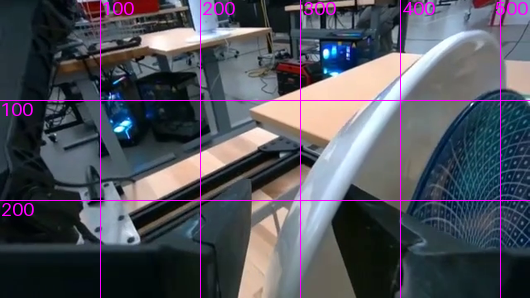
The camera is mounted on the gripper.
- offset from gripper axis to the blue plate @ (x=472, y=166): right by 0.092 meters and up by 0.001 meters
